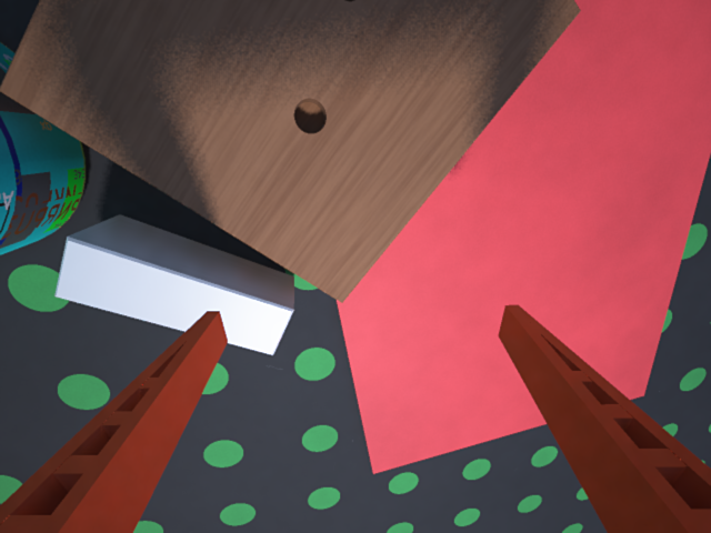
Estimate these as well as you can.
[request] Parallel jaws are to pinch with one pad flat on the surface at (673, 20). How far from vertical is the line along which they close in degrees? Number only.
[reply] 0
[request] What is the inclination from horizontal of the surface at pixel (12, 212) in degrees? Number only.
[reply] 90
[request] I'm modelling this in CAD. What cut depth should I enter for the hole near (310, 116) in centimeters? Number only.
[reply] 0.9
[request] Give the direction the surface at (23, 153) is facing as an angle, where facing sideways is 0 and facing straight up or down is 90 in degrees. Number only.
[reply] 0
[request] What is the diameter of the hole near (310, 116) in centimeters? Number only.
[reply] 0.9
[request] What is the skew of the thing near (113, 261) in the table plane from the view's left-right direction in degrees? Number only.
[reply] 26
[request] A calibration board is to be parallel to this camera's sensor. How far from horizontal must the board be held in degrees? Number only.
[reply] 24
